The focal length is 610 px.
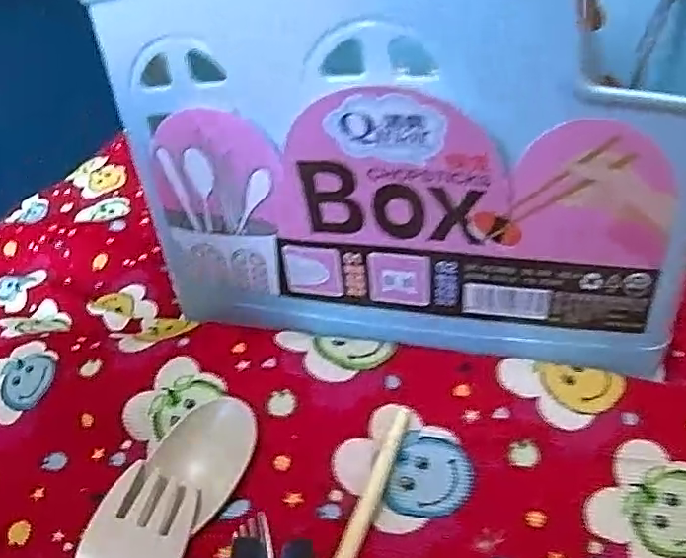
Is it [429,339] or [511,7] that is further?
[429,339]

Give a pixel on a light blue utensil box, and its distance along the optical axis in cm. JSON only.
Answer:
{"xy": [415, 131], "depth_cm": 15.5}

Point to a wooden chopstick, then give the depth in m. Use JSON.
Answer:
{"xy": [369, 499], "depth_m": 0.151}

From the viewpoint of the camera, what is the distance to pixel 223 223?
198 millimetres

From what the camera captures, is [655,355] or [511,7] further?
[655,355]

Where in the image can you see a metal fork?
(260,530)

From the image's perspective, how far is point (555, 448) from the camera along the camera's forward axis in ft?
0.527

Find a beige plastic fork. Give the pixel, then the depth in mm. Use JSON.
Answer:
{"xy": [133, 537], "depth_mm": 139}

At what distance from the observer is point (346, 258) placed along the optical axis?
0.190 metres

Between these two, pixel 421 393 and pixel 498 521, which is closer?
pixel 498 521

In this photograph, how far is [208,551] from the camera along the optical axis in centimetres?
14.3

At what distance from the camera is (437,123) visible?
0.151 metres

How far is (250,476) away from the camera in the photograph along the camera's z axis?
0.163m

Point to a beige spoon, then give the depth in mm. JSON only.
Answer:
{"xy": [207, 452], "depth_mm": 166}

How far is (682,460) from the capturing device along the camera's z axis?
0.486 feet

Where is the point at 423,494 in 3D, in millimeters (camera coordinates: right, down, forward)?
(23, 58, 159)

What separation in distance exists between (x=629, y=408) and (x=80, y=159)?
655 millimetres

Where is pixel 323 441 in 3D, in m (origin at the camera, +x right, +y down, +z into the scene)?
(-0.005, 0.047, 0.171)

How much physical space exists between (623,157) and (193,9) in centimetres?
12.2

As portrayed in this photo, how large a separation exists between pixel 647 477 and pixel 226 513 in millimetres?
119

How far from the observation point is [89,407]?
190mm
